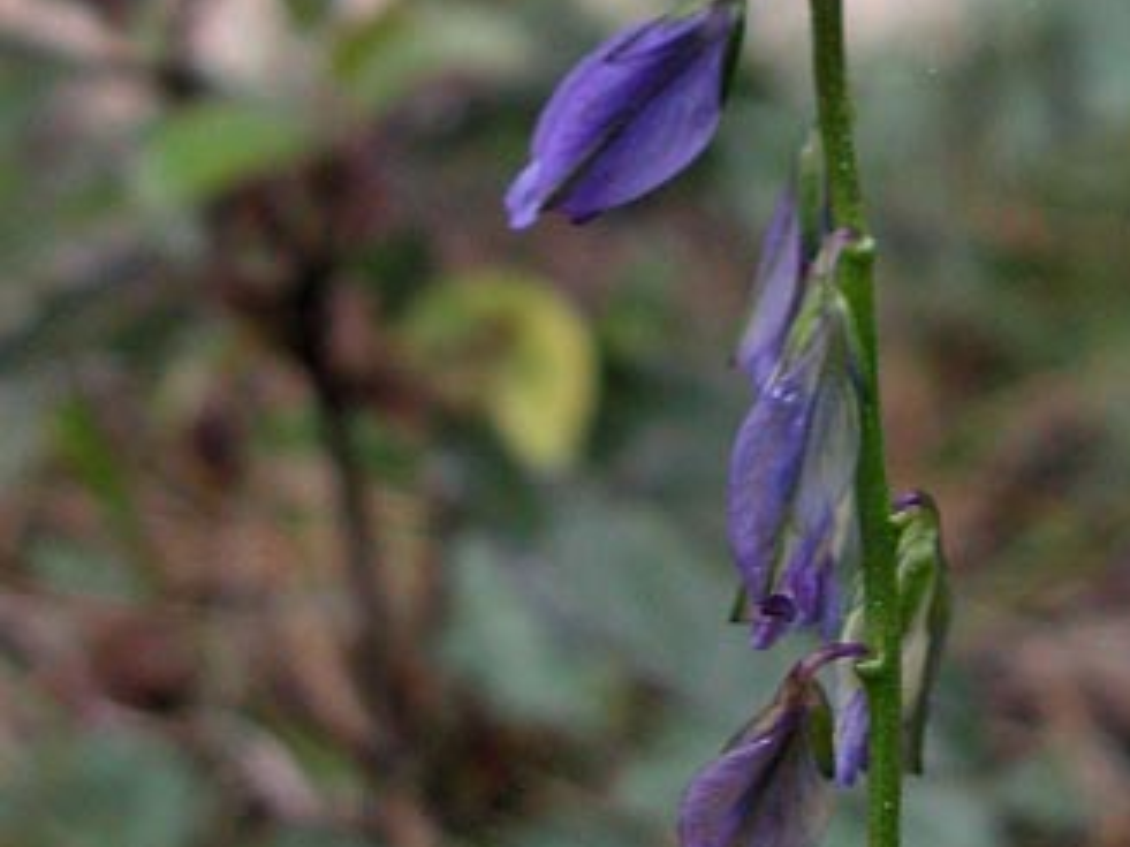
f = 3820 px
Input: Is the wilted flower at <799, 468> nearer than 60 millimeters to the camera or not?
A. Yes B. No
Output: B
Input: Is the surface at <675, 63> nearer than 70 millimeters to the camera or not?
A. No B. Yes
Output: A
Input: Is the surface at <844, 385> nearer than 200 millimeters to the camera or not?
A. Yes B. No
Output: A
